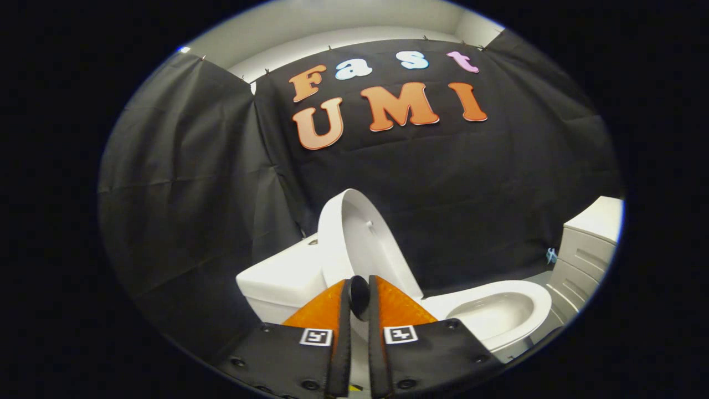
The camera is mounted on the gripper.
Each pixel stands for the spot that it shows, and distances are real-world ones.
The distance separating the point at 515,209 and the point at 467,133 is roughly 587mm.
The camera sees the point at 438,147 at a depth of 832mm.
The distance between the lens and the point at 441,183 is 870mm.
